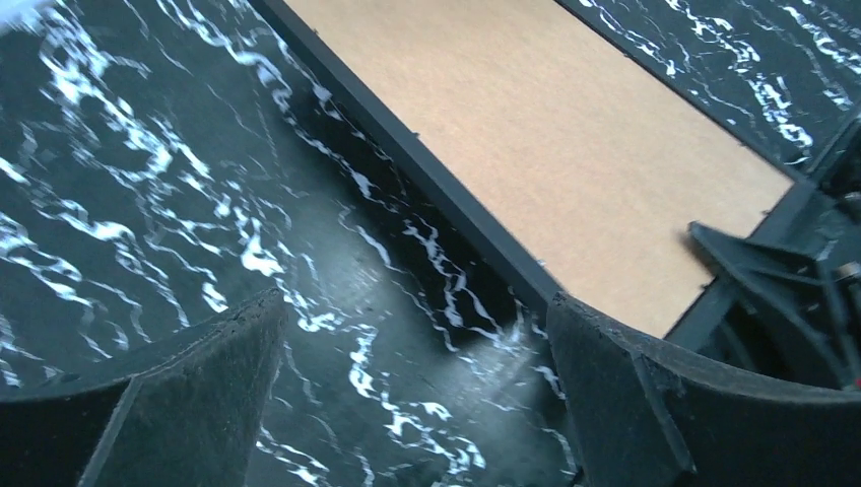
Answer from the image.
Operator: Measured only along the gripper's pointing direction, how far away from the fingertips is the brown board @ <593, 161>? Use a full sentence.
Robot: Along where the gripper points, the separation between its tips and the brown board @ <593, 161> is 17.3 centimeters.
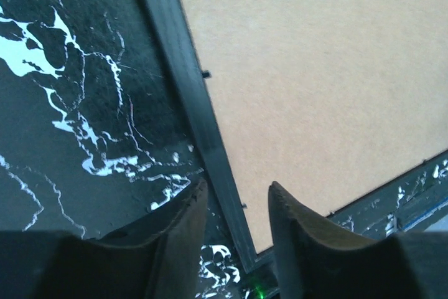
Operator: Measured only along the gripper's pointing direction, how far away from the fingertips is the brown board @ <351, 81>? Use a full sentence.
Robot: Along where the gripper points, the separation between its tips and the brown board @ <351, 81> is 9.2 centimeters.
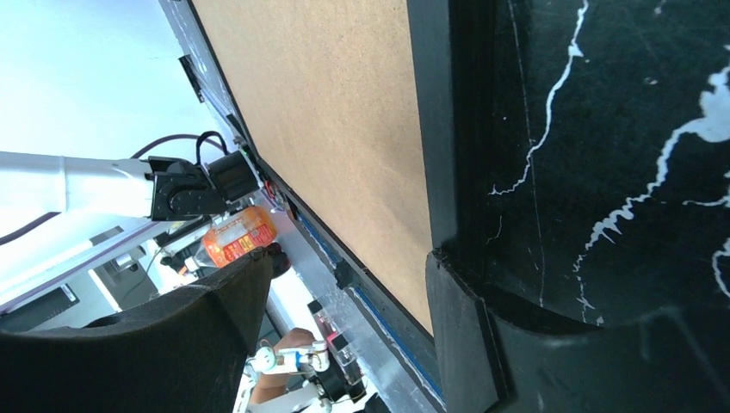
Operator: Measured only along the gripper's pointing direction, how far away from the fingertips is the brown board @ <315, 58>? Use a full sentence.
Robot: Along where the gripper points, the separation between its tips and the brown board @ <315, 58> is 8.2 centimeters.
